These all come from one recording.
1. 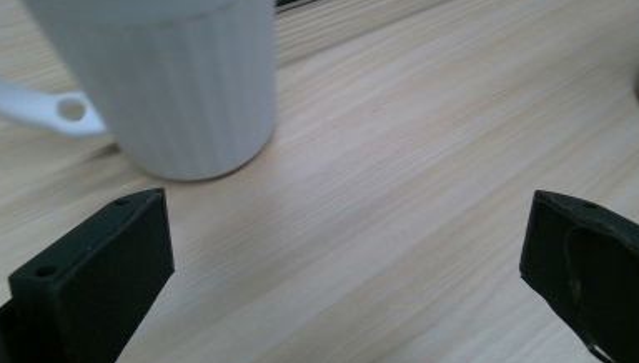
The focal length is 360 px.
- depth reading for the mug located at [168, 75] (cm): 12
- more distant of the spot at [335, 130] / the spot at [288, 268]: spot at [335, 130]
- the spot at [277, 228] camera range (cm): 16
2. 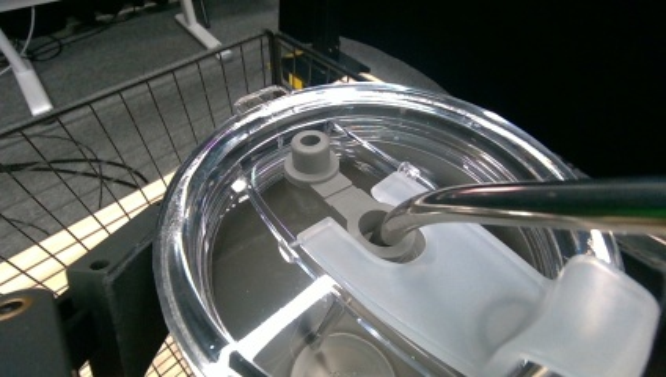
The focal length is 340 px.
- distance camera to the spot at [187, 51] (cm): 160
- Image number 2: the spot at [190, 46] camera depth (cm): 163
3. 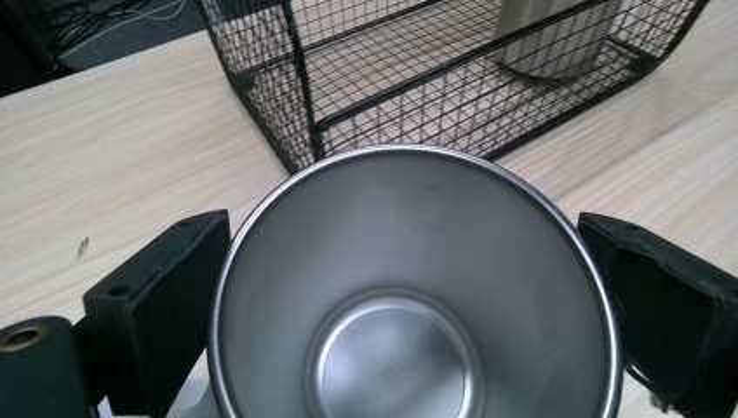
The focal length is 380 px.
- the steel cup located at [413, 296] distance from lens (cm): 11
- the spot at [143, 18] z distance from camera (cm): 164
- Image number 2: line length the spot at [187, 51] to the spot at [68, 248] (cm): 157
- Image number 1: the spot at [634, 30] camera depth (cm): 26
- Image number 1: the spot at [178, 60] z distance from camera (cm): 12
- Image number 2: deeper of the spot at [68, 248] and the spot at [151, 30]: spot at [151, 30]
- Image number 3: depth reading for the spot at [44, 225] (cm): 26
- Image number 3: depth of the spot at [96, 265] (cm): 24
